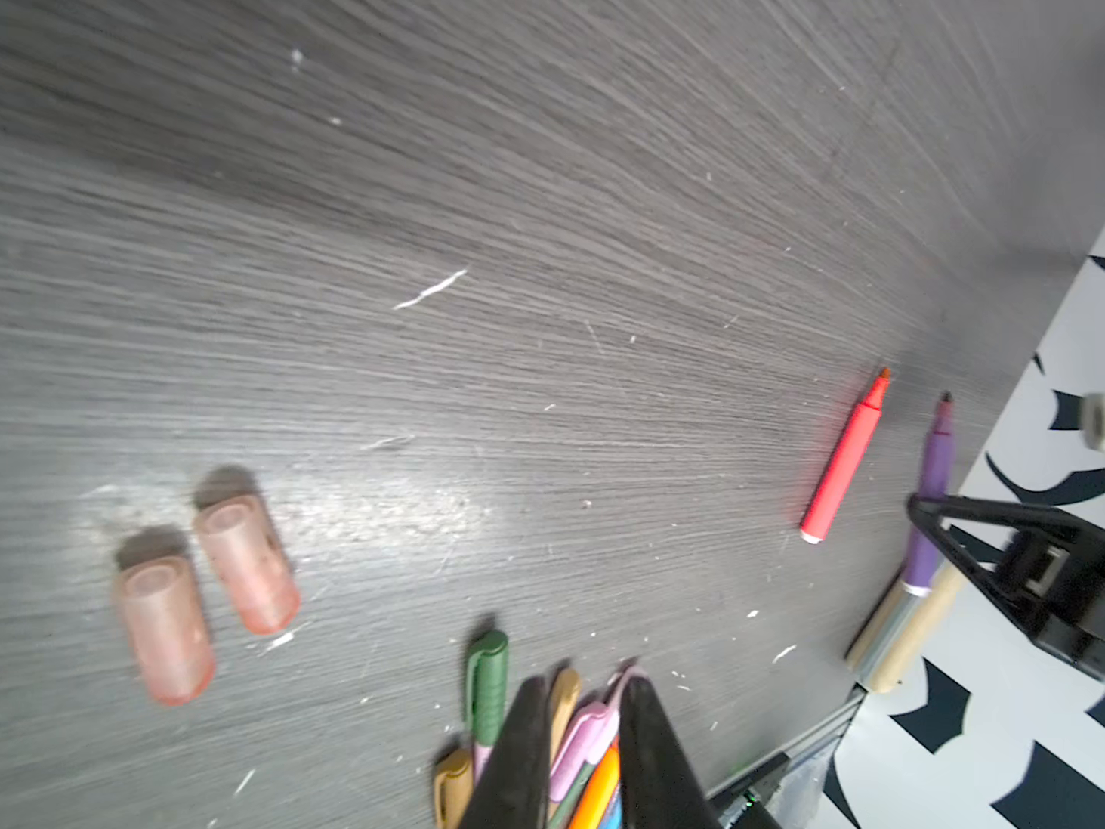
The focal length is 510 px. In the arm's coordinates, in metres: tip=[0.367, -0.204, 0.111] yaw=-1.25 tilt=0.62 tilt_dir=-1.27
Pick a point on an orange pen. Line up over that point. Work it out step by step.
Orange pen: at (596, 798)
Going straight down, the gripper lands at: (401, 467)
Gap right in the picture ≈ 0.082 m
Gap up in the picture ≈ -0.260 m
Picture right, in the arm's axes = (cos(yaw), sin(yaw)) = (cos(-1.25), sin(-1.25)) = (0.315, -0.949)
Picture up, in the arm's axes = (-sin(yaw), cos(yaw)) = (0.949, 0.315)
Move = gap right × picture right + gap up × picture up = 0.082 × (0.315, -0.949) + (-0.260) × (0.949, 0.315) = (-0.221, -0.160) m
Target = tip + move = (0.367, -0.204) + (-0.221, -0.160) = (0.146, -0.364) m
Length of the move = √((-0.221)² + (-0.160)²) = 0.273 m
Lined up to begin with (within 0.02 m)? 0.273 ≥ 0.02, so no
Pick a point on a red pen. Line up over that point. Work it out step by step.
Red pen: at (853, 446)
Going straight down, the gripper lands at: (401, 467)
Gap right in the picture ≈ 0.285 m
Gap up in the picture ≈ -0.080 m, ignoring height (the point only appears above the landing spot because of the viewpoint)
Picture right, in the arm's axes = (cos(yaw), sin(yaw)) = (cos(-1.25), sin(-1.25)) = (0.315, -0.949)
Picture up, in the arm's axes = (-sin(yaw), cos(yaw)) = (0.949, 0.315)
Move = gap right × picture right + gap up × picture up = 0.285 × (0.315, -0.949) + (-0.080) × (0.949, 0.315) = (0.014, -0.296) m
Target = tip + move = (0.367, -0.204) + (0.014, -0.296) = (0.381, -0.500) m
Length of the move = √(0.014² + (-0.296)²) = 0.296 m
Lined up to begin with (within 0.02 m)? 0.296 ≥ 0.02, so no
